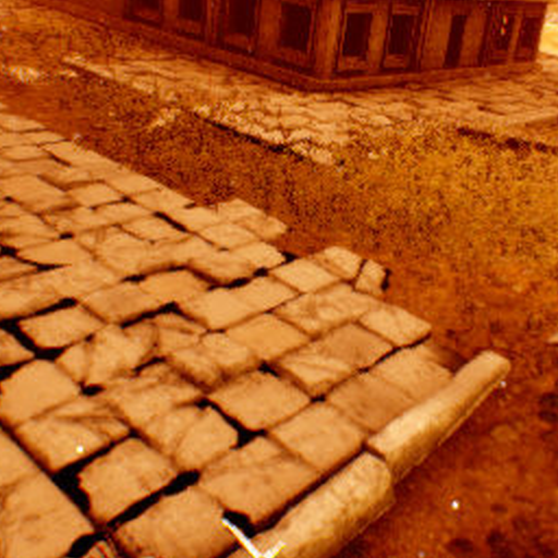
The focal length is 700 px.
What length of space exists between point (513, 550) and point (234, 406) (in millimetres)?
3031

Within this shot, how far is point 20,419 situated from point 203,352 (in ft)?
6.54

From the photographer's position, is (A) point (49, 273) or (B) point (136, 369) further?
(A) point (49, 273)

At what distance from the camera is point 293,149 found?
14105 millimetres

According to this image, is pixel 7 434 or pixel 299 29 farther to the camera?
pixel 299 29

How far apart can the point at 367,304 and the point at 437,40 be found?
17.4 m

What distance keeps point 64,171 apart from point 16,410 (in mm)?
6573

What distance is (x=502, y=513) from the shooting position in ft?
22.8

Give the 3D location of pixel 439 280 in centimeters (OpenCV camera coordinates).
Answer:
(243, -3, 1035)

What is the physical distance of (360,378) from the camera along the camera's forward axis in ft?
27.1

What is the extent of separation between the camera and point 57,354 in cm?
824

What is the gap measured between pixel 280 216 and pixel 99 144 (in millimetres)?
4693

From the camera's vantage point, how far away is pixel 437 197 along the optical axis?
12439 mm

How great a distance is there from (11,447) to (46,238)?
451 centimetres

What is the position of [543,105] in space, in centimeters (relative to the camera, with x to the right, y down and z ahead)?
(917, -601, 2262)

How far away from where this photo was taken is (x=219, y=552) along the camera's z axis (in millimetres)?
6067

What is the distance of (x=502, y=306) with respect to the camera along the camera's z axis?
31.6 feet

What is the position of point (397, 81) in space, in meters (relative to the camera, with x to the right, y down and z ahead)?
(4.08, -6.77, 22.68)

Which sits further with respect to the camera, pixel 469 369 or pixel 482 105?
pixel 482 105

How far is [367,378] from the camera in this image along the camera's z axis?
8294mm

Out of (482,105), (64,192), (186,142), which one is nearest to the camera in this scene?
(64,192)

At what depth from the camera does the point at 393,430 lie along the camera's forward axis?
7348 millimetres

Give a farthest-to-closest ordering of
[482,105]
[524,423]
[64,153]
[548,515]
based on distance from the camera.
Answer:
1. [482,105]
2. [64,153]
3. [524,423]
4. [548,515]
